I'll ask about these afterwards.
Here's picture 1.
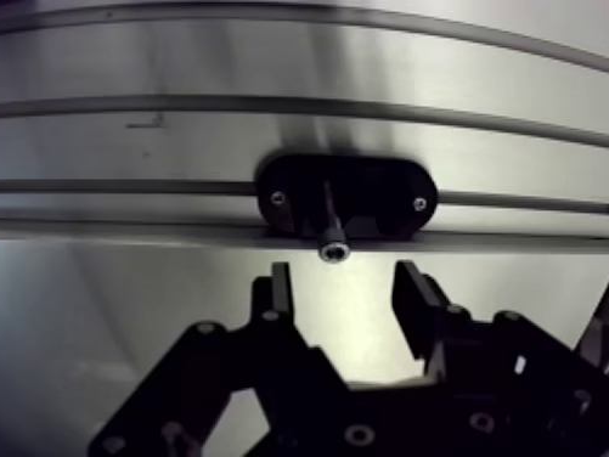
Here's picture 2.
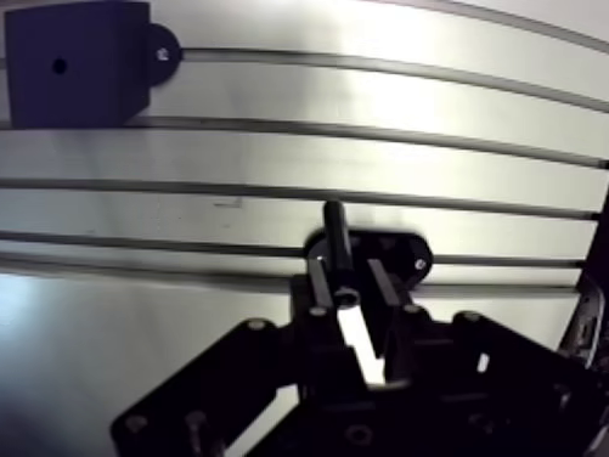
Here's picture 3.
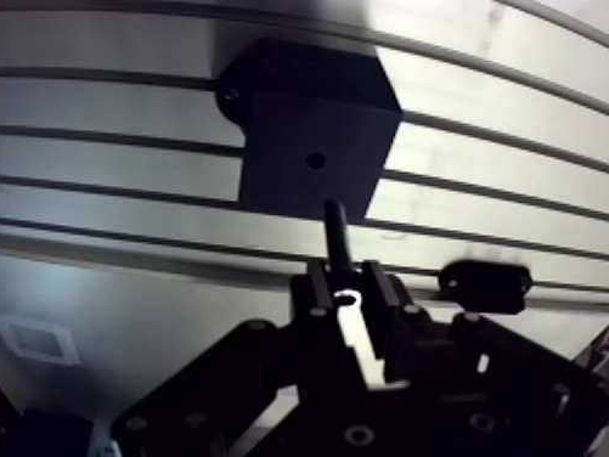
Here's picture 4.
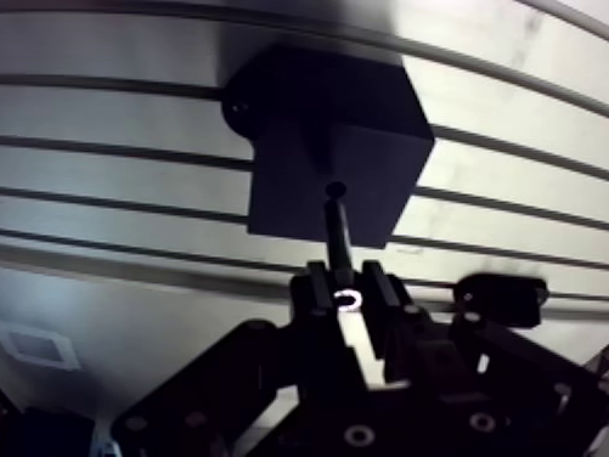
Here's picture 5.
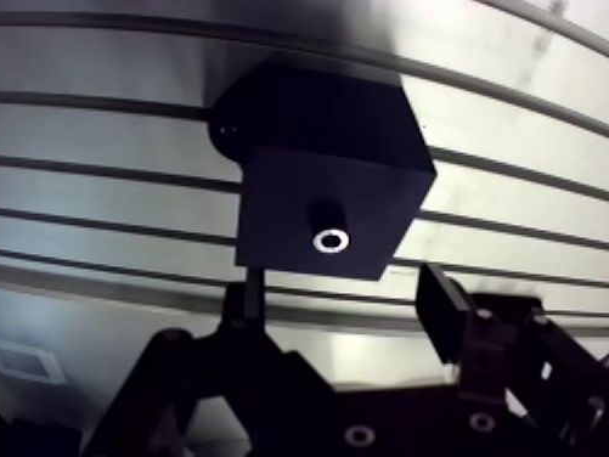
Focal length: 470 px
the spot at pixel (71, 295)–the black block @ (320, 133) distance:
265 mm
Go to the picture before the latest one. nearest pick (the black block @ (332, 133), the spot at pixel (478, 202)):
the black block @ (332, 133)
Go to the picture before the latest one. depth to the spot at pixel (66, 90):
242 mm
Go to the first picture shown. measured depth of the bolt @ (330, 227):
228 mm
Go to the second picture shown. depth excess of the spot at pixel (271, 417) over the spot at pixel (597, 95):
114 mm
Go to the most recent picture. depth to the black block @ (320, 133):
186 mm
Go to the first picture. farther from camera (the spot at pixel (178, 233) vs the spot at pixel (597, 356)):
the spot at pixel (597, 356)
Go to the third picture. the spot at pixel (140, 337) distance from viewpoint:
458 mm
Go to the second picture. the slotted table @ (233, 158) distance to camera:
333 mm
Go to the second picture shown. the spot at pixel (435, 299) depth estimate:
389 mm
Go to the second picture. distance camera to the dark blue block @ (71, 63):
229 mm
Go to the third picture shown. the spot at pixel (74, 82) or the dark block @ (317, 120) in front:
the dark block @ (317, 120)
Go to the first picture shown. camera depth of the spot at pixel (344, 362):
324 mm
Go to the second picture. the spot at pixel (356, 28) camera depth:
297 mm
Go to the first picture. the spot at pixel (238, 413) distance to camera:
350 mm
